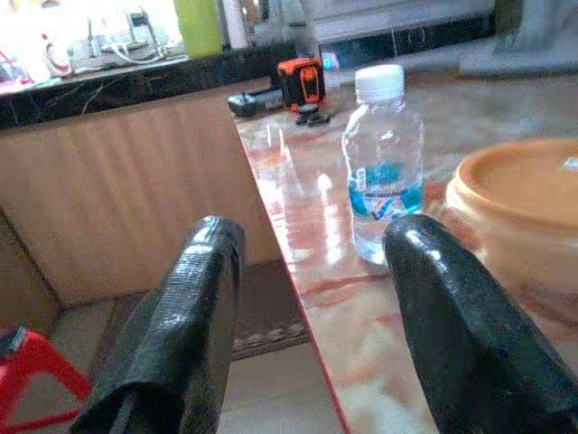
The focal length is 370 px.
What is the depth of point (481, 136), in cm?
50.3
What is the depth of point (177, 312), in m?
0.061
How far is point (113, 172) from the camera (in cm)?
123.6
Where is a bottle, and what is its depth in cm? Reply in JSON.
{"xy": [382, 140], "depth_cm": 24.3}
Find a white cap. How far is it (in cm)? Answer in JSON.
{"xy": [380, 81], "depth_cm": 23.1}
